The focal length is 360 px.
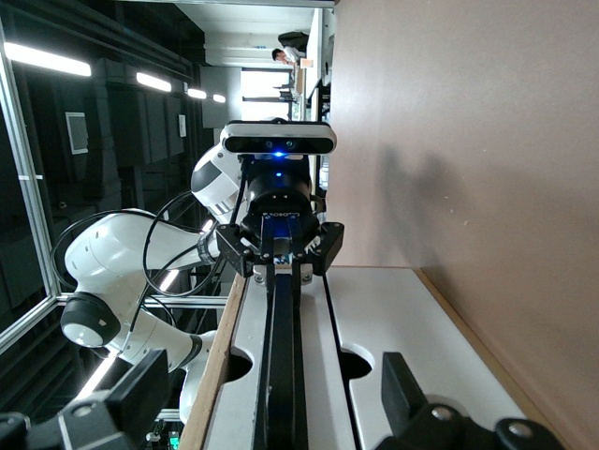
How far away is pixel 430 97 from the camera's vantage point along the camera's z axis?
0.394m

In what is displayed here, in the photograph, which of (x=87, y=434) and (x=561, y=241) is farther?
(x=561, y=241)

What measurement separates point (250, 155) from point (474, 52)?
0.226 metres

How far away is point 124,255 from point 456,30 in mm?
542

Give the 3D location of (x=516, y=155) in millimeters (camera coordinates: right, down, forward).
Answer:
(146, -49, 244)

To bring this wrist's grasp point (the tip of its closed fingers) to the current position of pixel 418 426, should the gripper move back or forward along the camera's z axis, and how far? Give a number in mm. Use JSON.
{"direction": "back", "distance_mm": 64}

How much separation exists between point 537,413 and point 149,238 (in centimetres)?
51.4

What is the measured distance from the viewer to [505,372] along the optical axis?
0.244m

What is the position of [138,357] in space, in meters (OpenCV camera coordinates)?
(-0.335, 0.267, 0.735)

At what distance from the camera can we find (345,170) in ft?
3.187

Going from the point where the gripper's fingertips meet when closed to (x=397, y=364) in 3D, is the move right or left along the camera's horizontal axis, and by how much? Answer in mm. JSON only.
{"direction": "right", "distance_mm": 46}

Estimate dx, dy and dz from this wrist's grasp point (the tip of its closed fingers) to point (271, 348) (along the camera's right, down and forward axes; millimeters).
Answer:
(-6, 8, 37)

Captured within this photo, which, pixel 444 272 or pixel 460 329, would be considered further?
pixel 444 272

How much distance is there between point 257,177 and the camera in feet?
1.278

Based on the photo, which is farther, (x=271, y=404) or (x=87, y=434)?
(x=271, y=404)

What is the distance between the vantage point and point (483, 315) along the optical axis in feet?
0.917

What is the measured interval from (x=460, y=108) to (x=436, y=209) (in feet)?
0.334

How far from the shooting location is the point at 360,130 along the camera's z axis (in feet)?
2.549

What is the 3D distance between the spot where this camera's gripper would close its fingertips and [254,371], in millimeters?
79

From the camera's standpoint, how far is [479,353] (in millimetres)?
254

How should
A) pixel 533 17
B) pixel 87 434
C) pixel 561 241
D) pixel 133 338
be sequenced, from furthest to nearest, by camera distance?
pixel 133 338, pixel 533 17, pixel 561 241, pixel 87 434

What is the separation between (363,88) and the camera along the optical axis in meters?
0.765

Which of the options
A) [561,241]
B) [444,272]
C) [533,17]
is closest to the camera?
[561,241]

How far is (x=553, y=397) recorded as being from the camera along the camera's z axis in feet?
0.672

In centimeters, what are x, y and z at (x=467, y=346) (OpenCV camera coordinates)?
(12.0, 8.7, 26.0)

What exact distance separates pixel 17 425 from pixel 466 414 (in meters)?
0.205

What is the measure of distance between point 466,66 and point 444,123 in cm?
5.8
